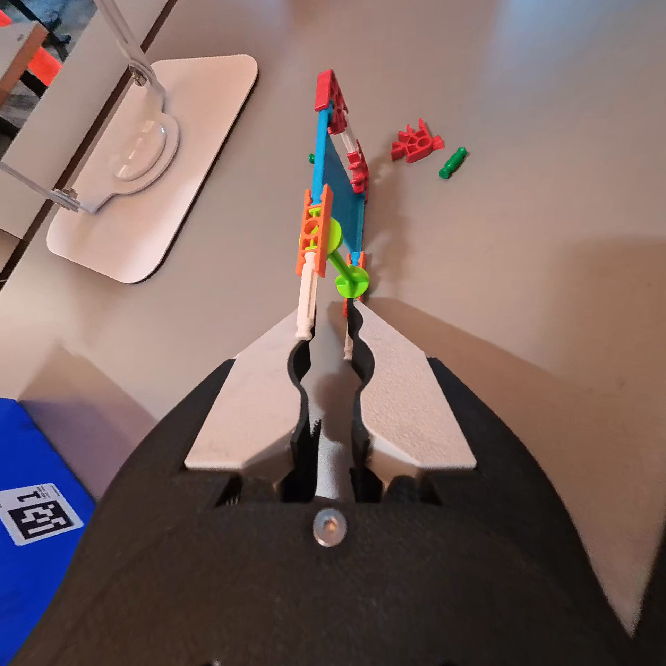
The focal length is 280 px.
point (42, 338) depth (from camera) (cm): 24.3
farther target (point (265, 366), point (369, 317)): point (369, 317)
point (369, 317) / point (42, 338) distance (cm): 29.6
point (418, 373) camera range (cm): 8.8
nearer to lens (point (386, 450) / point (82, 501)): point (386, 450)
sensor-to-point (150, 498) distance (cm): 5.7
